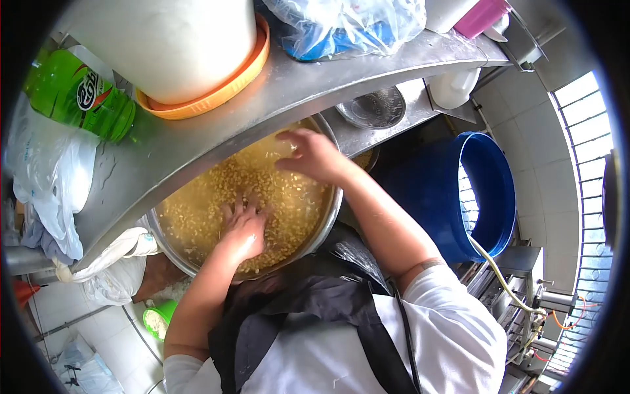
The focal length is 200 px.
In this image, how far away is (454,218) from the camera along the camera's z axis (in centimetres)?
52.2

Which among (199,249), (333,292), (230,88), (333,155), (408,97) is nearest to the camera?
(230,88)

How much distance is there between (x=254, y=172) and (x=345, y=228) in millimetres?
339

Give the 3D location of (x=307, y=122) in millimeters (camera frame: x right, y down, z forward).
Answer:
(-7, -191, 469)

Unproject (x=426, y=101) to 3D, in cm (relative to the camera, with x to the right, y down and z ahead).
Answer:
(49.2, -42.1, 67.7)

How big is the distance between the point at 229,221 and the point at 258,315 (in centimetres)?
27.5

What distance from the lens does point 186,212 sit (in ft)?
1.437

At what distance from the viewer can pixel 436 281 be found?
22.8 centimetres

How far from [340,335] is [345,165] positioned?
0.256m

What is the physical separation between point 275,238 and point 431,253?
12.84 inches

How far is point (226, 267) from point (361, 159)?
3.329 feet

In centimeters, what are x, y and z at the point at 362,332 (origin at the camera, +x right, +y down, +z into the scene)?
(5.4, 13.7, 17.2)

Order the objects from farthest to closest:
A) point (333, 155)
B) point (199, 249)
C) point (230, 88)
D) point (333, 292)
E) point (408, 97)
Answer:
1. point (408, 97)
2. point (199, 249)
3. point (333, 155)
4. point (333, 292)
5. point (230, 88)

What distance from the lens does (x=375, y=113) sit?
64.1cm

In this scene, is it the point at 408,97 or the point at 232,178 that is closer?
the point at 232,178

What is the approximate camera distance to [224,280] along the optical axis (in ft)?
1.122

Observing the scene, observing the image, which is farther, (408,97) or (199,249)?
(408,97)

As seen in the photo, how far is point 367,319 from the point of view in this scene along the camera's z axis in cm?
18.7

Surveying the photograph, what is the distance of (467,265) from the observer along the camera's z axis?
726 mm

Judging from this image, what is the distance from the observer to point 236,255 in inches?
14.36

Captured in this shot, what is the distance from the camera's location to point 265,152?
18.07 inches

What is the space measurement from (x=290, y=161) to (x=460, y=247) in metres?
0.628
